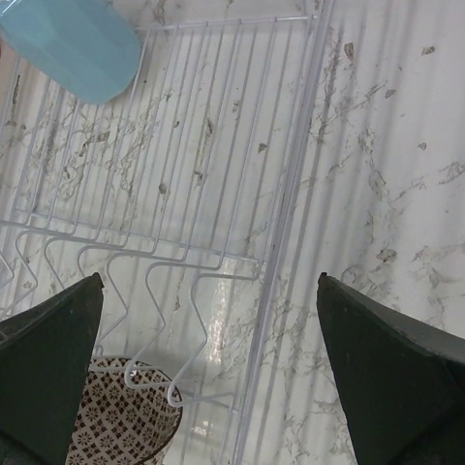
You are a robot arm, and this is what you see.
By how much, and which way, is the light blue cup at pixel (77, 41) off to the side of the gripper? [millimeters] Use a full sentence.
Relative to the jaws, the side-to-side position of the light blue cup at pixel (77, 41) is 99 millimeters left.
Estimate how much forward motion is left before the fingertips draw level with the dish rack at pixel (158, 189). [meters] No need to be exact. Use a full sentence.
Along the tool axis, the dish rack at pixel (158, 189) sits beyond the tool tip by 0.17 meters.
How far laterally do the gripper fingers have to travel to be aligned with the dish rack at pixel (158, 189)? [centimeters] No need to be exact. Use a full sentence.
Relative to the jaws, the side-to-side position of the dish rack at pixel (158, 189) is 5 centimeters left.
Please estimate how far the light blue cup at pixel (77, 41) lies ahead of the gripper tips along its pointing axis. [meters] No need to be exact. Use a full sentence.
The light blue cup at pixel (77, 41) lies ahead of the gripper tips, along the gripper axis, by 0.21 meters.
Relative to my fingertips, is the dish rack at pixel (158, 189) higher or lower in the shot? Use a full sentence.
The dish rack at pixel (158, 189) is higher in the shot.
